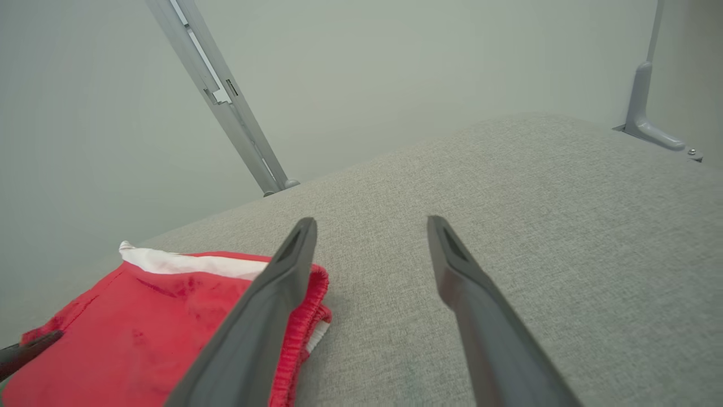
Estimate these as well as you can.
When the slanted metal strut seen at (226, 96) and the garment seen at (140, 304) are compared by camera distance, the farther is the slanted metal strut.
When the point at (481, 235) and the bracket seen at (650, 128) are compared by camera distance, the farther is the bracket seen at (650, 128).
When the point at (156, 92) and the point at (52, 262) are compared by camera distance, the farther is the point at (52, 262).
When the point at (656, 379) and the point at (251, 107) are compared by camera distance, the farther is the point at (251, 107).
The distance from the garment seen at (140, 304) to the bracket seen at (650, 128) is 1.077 metres.
The point at (504, 82) has a depth from the camera of 0.639 metres.
From the point at (504, 82) to the slanted metal strut seen at (226, 96) it is 0.625 metres.
